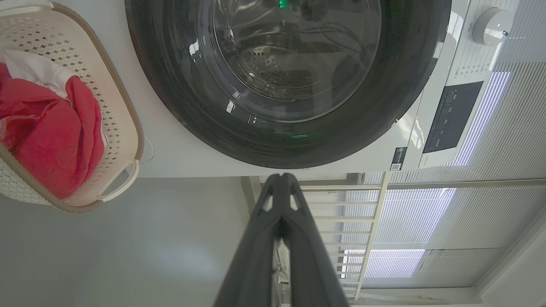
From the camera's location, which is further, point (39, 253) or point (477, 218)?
point (477, 218)

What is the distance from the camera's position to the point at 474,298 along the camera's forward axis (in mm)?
2561

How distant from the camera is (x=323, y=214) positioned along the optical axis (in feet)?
7.140

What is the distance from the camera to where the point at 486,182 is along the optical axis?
1.743m

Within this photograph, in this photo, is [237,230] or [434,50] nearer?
[434,50]

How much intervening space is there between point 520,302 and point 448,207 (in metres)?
1.357

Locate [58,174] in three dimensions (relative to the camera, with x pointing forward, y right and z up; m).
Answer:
(0.368, -0.342, -0.034)

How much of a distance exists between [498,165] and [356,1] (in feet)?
6.754

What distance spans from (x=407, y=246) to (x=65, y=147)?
2.830 meters

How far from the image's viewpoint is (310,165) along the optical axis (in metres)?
0.481

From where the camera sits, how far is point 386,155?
0.513 meters

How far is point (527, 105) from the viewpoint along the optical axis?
1.354 meters

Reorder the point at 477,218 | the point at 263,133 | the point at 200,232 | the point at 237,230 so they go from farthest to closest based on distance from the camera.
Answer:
the point at 477,218, the point at 237,230, the point at 200,232, the point at 263,133

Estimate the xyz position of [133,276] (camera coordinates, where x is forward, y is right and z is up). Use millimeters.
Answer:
(644, -392, -347)

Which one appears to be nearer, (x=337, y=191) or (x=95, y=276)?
(x=95, y=276)

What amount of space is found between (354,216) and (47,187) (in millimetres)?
2132

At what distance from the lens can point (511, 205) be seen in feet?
6.021

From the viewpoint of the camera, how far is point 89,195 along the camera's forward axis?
16.00 inches

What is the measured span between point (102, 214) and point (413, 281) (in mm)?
3399

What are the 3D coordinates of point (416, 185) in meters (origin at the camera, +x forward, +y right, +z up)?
(1.860, 1.203, -0.274)

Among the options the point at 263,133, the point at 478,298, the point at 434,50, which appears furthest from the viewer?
the point at 478,298

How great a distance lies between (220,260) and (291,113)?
42.93 inches

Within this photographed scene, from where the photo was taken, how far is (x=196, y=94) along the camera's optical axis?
434 mm
